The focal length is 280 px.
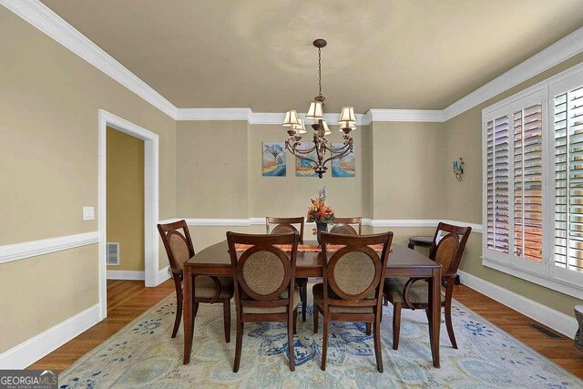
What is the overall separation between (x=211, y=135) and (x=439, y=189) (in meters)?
3.76

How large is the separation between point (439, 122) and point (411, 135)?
19.7 inches

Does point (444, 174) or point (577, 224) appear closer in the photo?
point (577, 224)

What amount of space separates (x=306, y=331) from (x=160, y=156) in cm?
308

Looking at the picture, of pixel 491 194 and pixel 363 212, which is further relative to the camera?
pixel 363 212

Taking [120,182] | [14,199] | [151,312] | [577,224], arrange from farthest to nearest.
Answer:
1. [120,182]
2. [151,312]
3. [577,224]
4. [14,199]

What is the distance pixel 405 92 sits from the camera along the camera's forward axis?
3.74 meters

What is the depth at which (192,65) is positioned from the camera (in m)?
2.97

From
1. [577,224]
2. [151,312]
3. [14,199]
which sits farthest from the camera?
[151,312]

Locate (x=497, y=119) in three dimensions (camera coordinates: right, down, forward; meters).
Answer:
(2.48, -0.90, 3.37)

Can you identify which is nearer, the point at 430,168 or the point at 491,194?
the point at 491,194

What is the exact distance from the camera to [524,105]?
2.96 meters

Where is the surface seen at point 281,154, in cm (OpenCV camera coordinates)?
(-16, -67, 467)

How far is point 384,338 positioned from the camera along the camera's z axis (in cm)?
246

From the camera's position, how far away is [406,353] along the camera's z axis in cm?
223

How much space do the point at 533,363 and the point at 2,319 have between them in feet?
12.3

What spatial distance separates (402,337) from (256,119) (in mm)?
3672

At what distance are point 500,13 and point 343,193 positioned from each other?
3.00 meters

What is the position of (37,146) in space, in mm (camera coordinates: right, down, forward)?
(-1926, -367, 2127)

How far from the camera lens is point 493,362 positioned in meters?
2.11

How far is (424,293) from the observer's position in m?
2.22

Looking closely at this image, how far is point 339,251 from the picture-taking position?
189cm

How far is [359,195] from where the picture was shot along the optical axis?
471 centimetres
